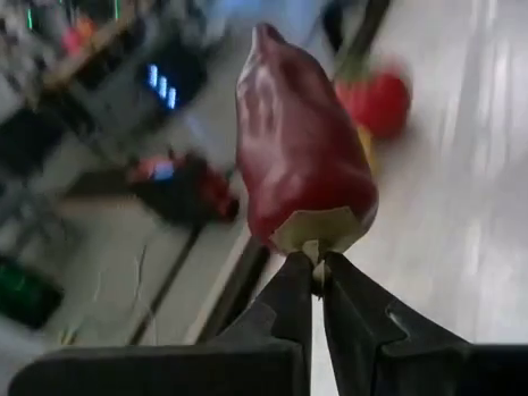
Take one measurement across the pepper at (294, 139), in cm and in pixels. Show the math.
True span ~ 3.8 cm
Opposite edges: (237, 150), (353, 128)
Span in the image = sqrt((353 - 237)**2 + (150 - 128)**2) = 118 px
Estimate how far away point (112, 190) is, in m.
2.87
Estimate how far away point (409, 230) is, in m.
0.26
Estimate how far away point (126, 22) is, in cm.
310.8
